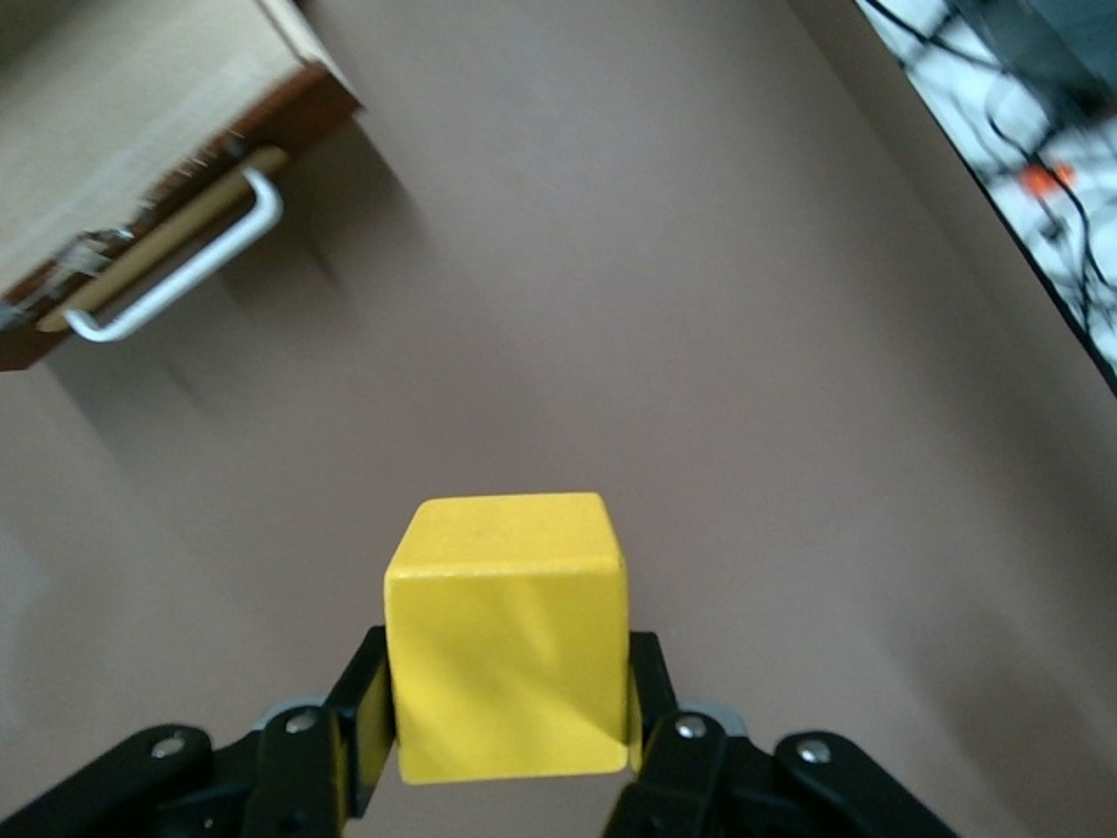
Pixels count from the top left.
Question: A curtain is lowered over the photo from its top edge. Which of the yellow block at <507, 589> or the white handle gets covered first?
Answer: the white handle

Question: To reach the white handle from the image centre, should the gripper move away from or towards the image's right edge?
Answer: away from

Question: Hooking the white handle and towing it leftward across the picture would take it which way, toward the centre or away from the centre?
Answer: away from the centre

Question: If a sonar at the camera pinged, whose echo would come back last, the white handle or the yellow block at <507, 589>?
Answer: the white handle

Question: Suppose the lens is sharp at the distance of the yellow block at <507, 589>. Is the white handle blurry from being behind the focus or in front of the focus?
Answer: behind the focus

